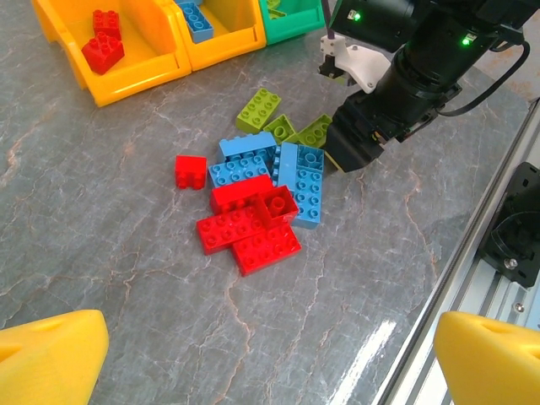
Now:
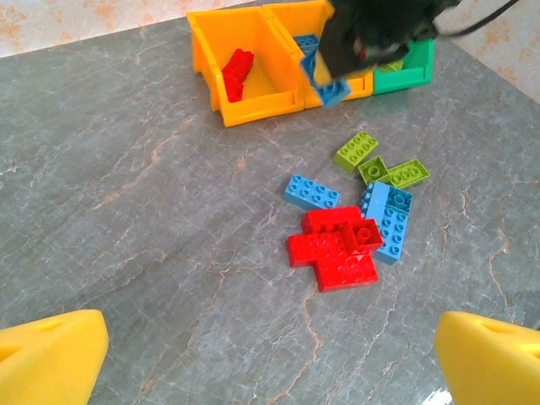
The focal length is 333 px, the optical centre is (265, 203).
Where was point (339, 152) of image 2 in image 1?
[240, 116]
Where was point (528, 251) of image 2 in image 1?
[437, 185]
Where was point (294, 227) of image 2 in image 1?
[202, 210]
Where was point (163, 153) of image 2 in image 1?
[24, 153]
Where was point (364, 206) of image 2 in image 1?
[275, 172]
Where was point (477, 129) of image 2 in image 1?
hidden
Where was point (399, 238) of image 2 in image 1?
[316, 200]
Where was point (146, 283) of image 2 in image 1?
[30, 319]
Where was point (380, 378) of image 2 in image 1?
[319, 350]
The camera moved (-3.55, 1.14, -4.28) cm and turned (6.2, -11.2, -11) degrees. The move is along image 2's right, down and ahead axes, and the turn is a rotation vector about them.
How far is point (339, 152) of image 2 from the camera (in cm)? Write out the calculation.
Match in image 1: (240, 116)
Lens distortion: small
Without the rotation = (240, 116) rotated by (-6.2, 11.2, 11) degrees = (318, 156)
Parallax in x = 318 - 339 = -21 px
Pixels from centre = 318 - 265 = 53 px
Depth = (focal length · move right - pixels from centre · move ahead) / parallax = (333 · (-3.55) - 53 · (-4.28)) / (-21) = (-1182.15 - (-226.84)) / (-21) = -955.31 / (-21) = 45.5 cm
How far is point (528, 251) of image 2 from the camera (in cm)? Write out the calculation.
Match in image 1: (437, 185)
Lens distortion: small
Without the rotation = (437, 185) rotated by (-6.2, 11.2, 11) degrees = (528, 266)
Parallax in y = 266 - 251 = 15 px
Pixels from centre = 266 - 203 = 63 px
Depth = (focal length · move down - pixels from centre · move ahead) / parallax = (333 · 1.14 - 63 · (-4.28)) / 15 = (379.62 - (-269.64)) / 15 = 649.26 / 15 = 43.3 cm
